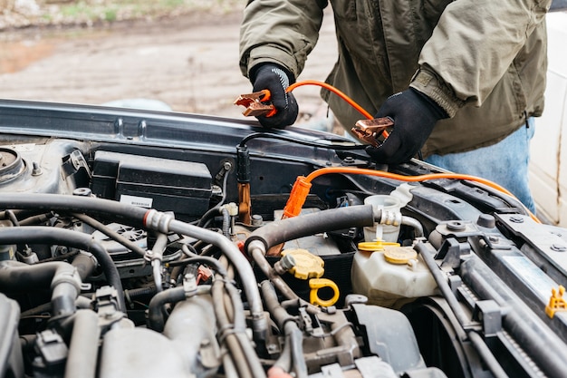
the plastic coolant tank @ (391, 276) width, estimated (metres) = 0.12
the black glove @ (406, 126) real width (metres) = 0.09
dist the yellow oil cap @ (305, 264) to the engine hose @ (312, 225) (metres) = 0.06
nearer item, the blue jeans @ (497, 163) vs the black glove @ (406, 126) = black glove
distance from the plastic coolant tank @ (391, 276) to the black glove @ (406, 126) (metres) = 0.32
